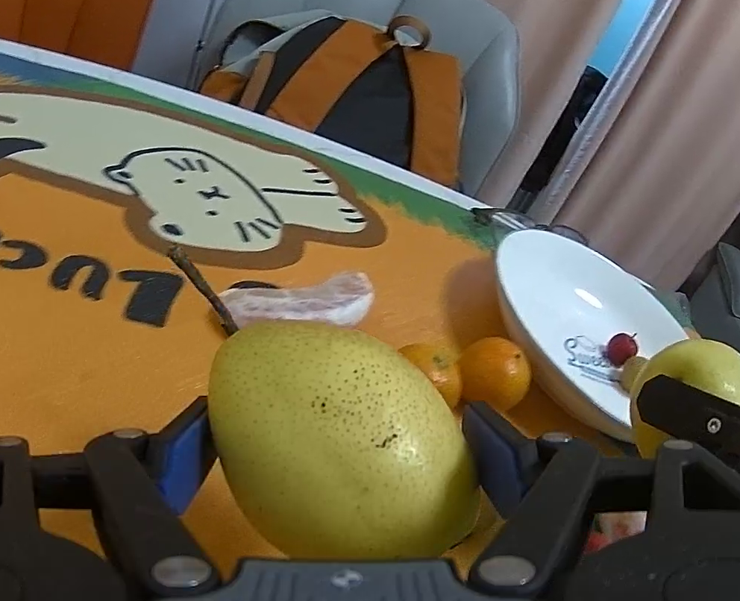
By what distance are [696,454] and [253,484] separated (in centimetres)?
9.1

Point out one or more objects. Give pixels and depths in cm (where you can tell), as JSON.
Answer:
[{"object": "peeled citrus segment", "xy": [304, 306]}, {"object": "yellow pear", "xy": [342, 435], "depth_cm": 11.3}]

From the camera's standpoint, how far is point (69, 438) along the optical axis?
0.626 ft

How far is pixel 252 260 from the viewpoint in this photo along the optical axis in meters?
0.319

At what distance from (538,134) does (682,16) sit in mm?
600

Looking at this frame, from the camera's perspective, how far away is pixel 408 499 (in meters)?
0.110

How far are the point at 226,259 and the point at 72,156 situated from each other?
132 mm

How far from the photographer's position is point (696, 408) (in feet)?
0.514

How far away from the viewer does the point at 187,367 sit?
243 mm

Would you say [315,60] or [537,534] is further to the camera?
[315,60]

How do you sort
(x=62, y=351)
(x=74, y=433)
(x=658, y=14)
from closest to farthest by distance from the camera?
(x=74, y=433) → (x=62, y=351) → (x=658, y=14)

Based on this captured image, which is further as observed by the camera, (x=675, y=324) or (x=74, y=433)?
(x=675, y=324)

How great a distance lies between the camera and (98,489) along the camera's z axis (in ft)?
0.252

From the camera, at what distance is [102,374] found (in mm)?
219

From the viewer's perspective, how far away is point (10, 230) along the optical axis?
0.250 m

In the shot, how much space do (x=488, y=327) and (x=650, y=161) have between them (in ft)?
5.086

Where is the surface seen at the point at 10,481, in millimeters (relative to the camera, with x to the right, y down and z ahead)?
(-59, 31, 74)

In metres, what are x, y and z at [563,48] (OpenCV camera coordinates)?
(0.560, -0.709, 1.398)
